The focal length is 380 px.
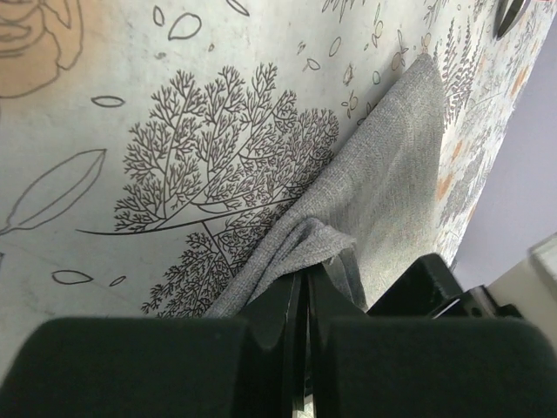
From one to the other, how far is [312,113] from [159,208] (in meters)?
0.062

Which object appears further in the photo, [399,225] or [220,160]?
[399,225]

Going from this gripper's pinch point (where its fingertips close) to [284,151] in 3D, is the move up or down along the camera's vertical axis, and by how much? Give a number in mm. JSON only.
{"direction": "up", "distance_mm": 39}

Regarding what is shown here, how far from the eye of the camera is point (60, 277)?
8.0 cm

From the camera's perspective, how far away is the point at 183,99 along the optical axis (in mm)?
85

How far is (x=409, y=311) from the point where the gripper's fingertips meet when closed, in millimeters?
53

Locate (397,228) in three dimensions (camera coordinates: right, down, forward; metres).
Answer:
(0.070, 0.012, 0.216)

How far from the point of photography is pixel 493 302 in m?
0.140

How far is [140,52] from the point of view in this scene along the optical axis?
0.074 metres

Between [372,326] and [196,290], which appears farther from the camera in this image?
[196,290]

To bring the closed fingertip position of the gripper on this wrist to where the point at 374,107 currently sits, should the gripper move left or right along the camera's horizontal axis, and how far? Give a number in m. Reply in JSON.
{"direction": "right", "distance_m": 0.031}

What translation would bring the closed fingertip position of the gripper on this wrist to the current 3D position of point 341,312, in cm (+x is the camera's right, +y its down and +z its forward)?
(0.4, 0.4, -6.3)

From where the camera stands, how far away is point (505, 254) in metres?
0.708

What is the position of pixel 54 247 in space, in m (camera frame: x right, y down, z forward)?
(-0.043, 0.008, 0.076)

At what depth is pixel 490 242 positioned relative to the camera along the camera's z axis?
2.360 feet

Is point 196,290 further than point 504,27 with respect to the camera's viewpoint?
No

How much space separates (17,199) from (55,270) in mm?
17

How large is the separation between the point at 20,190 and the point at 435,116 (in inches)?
6.92

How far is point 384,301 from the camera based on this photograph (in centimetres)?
16.9

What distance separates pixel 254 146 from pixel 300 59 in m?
0.030

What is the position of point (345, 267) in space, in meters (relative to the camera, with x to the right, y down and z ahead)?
(0.029, 0.026, 0.161)

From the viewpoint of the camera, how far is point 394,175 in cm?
18.2

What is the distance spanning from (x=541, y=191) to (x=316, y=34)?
69.7 cm

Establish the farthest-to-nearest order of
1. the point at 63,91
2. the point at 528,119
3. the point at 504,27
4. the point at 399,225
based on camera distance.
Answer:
the point at 528,119 > the point at 504,27 > the point at 399,225 > the point at 63,91

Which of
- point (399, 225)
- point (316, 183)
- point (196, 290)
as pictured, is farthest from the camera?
point (399, 225)

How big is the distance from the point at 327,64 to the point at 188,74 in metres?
0.056

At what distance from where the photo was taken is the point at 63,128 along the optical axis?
0.069 metres
